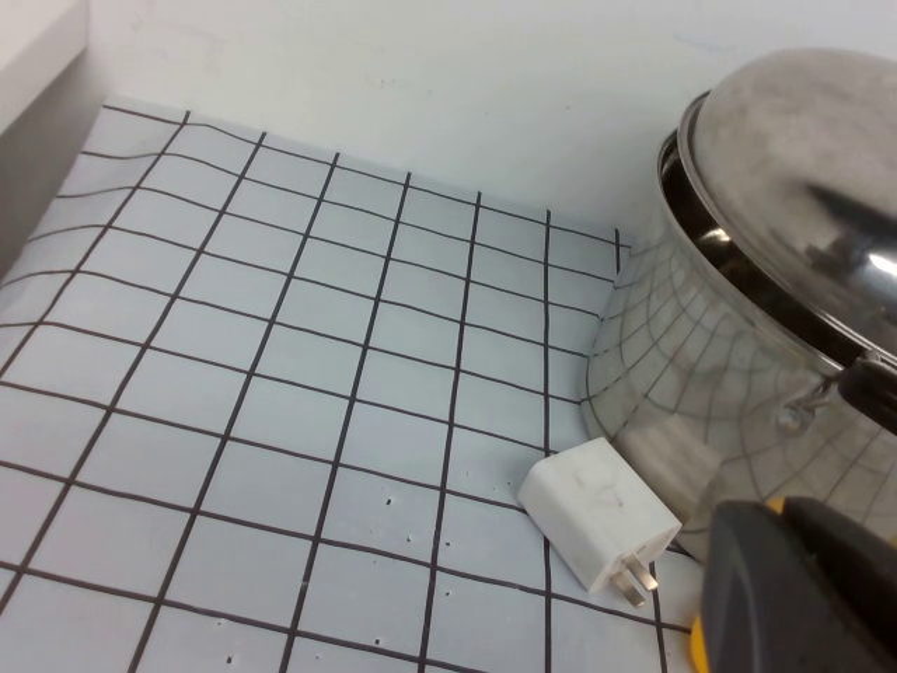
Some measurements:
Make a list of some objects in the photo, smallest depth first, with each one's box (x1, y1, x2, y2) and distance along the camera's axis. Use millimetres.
- stainless steel pot: [583, 50, 897, 558]; 323 mm
- white power adapter: [519, 439, 681, 607]; 351 mm

